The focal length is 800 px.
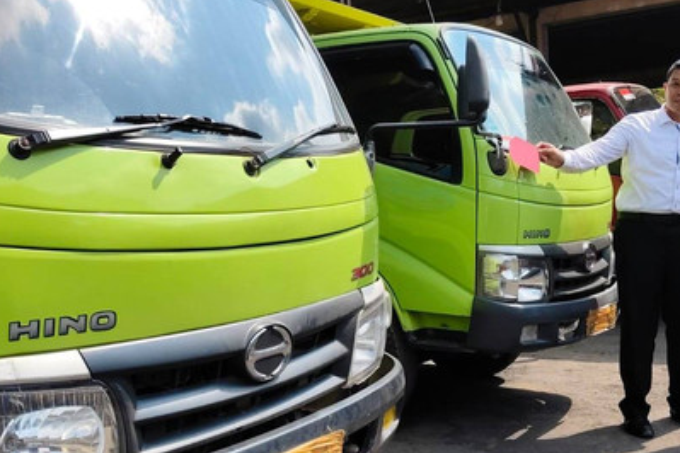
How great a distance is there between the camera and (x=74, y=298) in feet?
5.53

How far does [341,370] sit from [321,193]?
0.53 meters

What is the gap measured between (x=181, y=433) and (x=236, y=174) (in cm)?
68

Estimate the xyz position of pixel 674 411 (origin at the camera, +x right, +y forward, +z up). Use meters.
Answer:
(1.83, 4.57, -1.02)

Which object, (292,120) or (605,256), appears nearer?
(292,120)

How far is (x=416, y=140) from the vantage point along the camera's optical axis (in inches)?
165

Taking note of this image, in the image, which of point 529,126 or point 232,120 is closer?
point 232,120

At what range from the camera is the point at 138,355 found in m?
1.77

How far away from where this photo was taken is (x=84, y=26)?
2.06m

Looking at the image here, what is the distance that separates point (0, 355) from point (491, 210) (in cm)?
278

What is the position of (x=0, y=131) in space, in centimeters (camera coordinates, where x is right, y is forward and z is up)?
(-74, 170, 21)

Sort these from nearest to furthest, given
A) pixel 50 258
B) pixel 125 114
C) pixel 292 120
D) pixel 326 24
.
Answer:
1. pixel 50 258
2. pixel 125 114
3. pixel 292 120
4. pixel 326 24

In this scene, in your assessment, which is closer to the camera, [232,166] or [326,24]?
[232,166]

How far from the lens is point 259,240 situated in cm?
212

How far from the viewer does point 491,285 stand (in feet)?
12.9

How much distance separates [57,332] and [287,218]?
2.51 ft

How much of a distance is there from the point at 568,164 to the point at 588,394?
173 cm

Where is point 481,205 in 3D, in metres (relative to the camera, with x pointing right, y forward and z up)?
(0.68, 3.96, 0.10)

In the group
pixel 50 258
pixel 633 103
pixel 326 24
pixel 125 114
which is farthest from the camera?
pixel 633 103

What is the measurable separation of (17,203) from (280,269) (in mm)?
762

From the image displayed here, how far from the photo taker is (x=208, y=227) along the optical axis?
1964 mm

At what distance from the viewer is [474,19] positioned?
12357 millimetres

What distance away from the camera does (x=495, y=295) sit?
393cm
